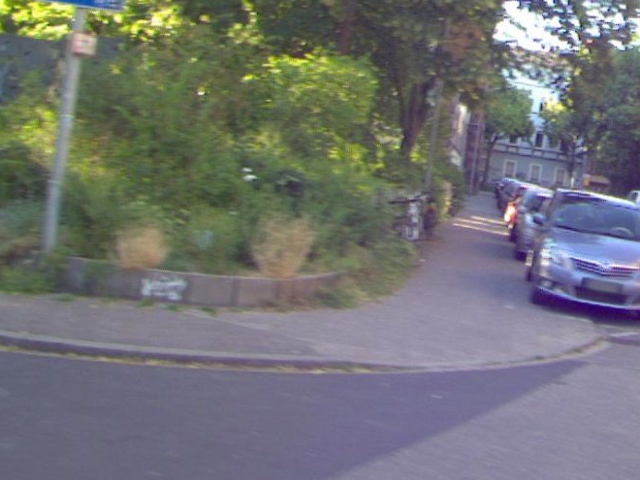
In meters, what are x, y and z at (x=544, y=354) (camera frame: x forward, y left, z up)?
(9.29, -2.20, -1.10)

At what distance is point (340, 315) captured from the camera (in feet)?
32.6

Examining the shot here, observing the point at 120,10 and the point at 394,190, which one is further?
the point at 394,190

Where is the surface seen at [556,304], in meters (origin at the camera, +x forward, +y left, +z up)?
(13.35, -3.33, -0.91)

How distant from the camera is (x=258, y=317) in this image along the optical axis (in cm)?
926

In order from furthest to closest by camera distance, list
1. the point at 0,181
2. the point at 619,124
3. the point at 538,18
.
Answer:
1. the point at 619,124
2. the point at 538,18
3. the point at 0,181

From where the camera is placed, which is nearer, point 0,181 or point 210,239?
point 210,239

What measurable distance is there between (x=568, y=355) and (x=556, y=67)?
15913mm

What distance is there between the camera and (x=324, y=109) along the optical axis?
635 inches

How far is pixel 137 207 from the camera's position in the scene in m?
12.2

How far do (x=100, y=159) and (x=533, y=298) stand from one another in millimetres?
5731

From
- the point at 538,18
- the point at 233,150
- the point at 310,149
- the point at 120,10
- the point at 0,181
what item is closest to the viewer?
the point at 120,10

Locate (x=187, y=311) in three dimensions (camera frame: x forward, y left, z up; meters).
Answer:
(9.26, 1.14, -0.62)

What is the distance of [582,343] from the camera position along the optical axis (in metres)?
10.0

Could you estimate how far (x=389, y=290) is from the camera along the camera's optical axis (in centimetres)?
1181

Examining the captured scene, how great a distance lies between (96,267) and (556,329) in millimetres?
4960

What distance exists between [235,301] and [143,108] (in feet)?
12.7

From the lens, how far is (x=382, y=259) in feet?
40.4

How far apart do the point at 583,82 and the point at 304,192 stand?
41.1 ft

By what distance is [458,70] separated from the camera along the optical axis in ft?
55.6

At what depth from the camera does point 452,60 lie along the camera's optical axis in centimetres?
1685

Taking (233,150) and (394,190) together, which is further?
(394,190)

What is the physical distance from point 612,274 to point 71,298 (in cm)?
662
